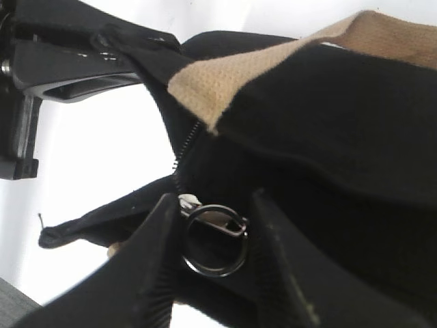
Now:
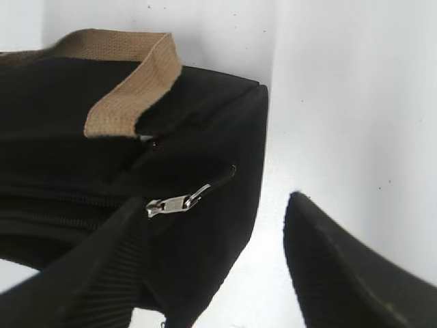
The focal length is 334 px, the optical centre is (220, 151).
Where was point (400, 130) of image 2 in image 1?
out of view
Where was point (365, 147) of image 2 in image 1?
out of view
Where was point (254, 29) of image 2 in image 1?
out of view
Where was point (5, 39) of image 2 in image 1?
[204, 9]
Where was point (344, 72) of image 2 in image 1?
out of view
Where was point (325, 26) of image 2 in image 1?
out of view
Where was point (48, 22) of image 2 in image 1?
out of view
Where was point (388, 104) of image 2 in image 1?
out of view
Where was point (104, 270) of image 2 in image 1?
on the gripper
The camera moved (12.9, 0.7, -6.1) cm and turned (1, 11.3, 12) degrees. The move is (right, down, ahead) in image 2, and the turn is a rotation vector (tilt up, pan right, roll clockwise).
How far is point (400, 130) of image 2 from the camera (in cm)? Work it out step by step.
Same point in image 1: out of view, so can't triangulate
Depth by eye ~ 29.9 cm
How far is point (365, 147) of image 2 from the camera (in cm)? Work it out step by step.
Same point in image 1: out of view, so can't triangulate
Depth by eye ~ 30.7 cm
